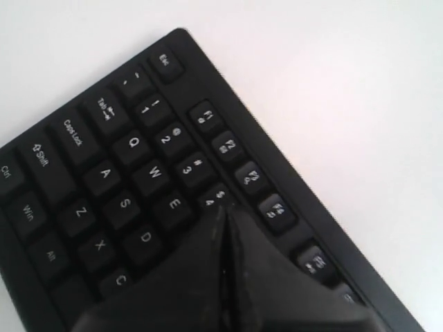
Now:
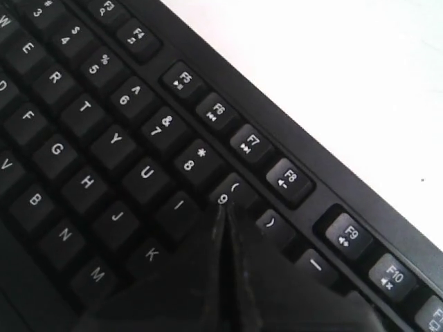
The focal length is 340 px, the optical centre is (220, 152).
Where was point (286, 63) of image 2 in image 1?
[408, 246]
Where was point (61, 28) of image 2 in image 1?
[208, 189]
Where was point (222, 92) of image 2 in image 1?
[356, 284]
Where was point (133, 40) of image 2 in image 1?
[274, 215]
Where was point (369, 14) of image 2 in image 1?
out of view
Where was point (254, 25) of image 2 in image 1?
[379, 200]
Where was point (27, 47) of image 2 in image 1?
[175, 203]
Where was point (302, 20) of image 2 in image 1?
[427, 202]
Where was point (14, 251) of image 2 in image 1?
out of view
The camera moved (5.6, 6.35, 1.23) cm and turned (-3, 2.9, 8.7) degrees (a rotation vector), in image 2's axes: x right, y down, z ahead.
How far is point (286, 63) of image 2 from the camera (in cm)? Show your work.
Same point in image 1: (408, 246)
Lens distortion: small
Corrected for the turn = (408, 246) rotated by (3, -2.9, -8.7) degrees = (394, 198)
Disparity in y = 198 - 63 = 135 px
Pixels from centre = 198 - 152 = 46 px
Depth = (focal length * move down - pixels from centre * move ahead) / disparity = (340 * 6.35 - 46 * 1.23) / 135 = (2159 - 56.58) / 135 = 2102.42 / 135 = 15.6 cm
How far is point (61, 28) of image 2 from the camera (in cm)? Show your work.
Same point in image 1: (208, 189)
Lens distortion: small
Corrected for the turn = (208, 189) rotated by (3, -2.9, -8.7) degrees = (195, 174)
Disparity in y = 174 - 28 = 146 px
Pixels from centre = 174 - 152 = 22 px
Depth = (focal length * move down - pixels from centre * move ahead) / disparity = (340 * 6.35 - 22 * 1.23) / 146 = (2159 - 27.06) / 146 = 2131.94 / 146 = 14.6 cm
